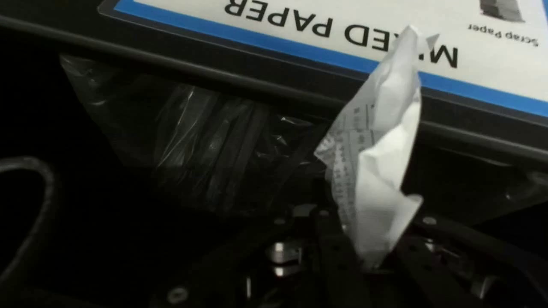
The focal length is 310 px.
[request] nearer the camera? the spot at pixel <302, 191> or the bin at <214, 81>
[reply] The bin at <214, 81>.
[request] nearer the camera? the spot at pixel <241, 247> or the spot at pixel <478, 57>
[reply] The spot at pixel <241, 247>.
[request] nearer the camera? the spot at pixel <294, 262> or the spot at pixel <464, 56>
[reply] The spot at pixel <294, 262>.
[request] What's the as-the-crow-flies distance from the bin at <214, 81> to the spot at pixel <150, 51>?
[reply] 3.9 centimetres.
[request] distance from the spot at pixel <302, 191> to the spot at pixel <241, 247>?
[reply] 44.3 centimetres.
